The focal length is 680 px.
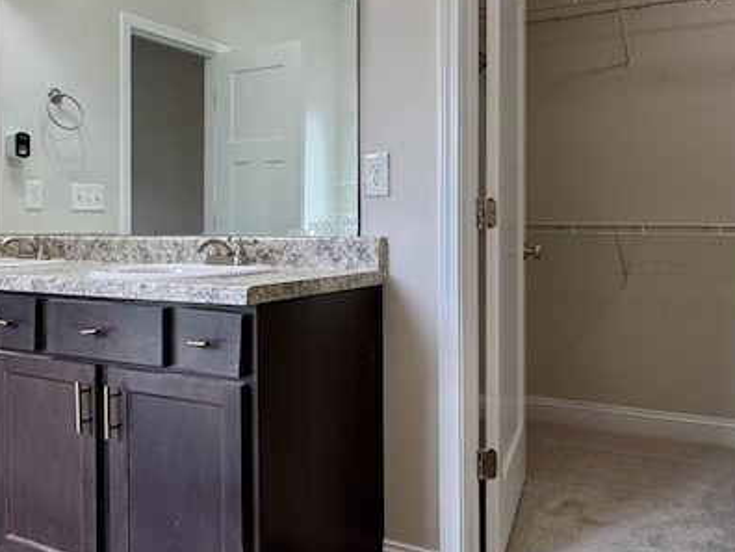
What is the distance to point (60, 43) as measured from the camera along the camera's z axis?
8.69 feet

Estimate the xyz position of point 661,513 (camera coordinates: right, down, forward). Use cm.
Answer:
(102, 82, 233)

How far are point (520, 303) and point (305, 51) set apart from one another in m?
1.10

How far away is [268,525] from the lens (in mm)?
1480

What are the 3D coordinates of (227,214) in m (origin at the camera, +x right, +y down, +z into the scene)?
(-0.45, -0.20, 2.24)

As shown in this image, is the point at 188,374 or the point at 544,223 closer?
the point at 188,374

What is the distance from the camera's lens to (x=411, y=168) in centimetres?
181

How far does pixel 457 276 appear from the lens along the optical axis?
175 centimetres

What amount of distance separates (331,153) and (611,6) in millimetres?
1938

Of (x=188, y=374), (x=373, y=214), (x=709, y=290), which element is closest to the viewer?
(x=188, y=374)

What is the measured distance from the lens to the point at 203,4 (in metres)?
2.31

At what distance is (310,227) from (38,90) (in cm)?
144

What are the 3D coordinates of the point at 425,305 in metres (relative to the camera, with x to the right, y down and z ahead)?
(0.16, 0.08, 1.81)

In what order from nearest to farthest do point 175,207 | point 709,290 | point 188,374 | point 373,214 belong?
point 188,374, point 373,214, point 175,207, point 709,290

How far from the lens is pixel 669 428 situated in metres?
3.14

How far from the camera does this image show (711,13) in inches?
114

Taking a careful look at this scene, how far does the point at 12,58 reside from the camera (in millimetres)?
2749

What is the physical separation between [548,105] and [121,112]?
2.00m

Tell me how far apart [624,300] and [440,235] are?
1.80 metres

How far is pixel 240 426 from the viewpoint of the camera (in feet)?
4.74

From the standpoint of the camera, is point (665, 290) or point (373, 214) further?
point (665, 290)

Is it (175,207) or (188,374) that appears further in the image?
(175,207)

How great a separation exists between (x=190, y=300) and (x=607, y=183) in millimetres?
2377
